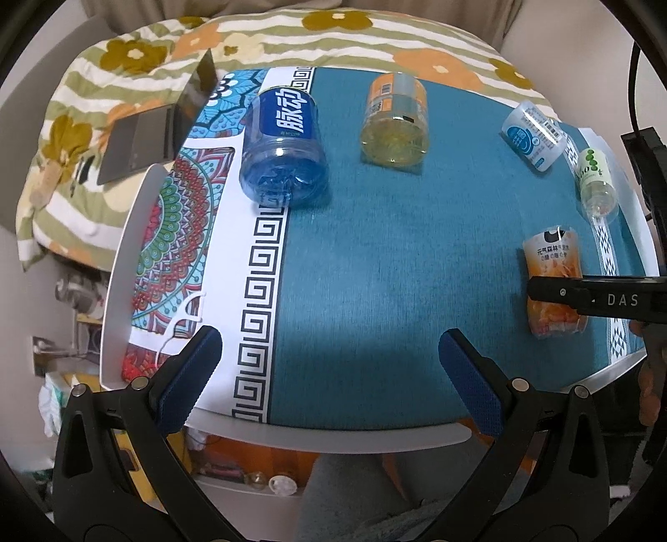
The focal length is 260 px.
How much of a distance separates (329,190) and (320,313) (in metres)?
0.10

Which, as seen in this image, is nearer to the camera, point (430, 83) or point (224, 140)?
point (224, 140)

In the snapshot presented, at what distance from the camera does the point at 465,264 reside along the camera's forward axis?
19.4cm

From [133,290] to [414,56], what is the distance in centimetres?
90.6

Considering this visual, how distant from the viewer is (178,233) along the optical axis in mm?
195

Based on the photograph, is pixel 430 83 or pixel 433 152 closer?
pixel 433 152

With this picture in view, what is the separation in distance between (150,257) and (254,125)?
0.14 meters

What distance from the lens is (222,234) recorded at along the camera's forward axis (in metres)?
0.20

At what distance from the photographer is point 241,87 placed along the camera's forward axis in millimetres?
266

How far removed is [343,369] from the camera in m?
0.17

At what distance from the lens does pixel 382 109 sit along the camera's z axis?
0.586 feet

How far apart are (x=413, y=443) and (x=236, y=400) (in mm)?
124

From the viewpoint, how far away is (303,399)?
158mm

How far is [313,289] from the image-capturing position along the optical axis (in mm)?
186

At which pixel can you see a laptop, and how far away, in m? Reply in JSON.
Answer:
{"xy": [159, 129], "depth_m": 0.503}

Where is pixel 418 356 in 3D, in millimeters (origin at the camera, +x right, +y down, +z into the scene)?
(64, 74, 169)

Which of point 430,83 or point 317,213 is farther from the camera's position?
point 430,83

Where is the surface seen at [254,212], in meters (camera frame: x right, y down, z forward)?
(-0.064, -0.035, 0.206)
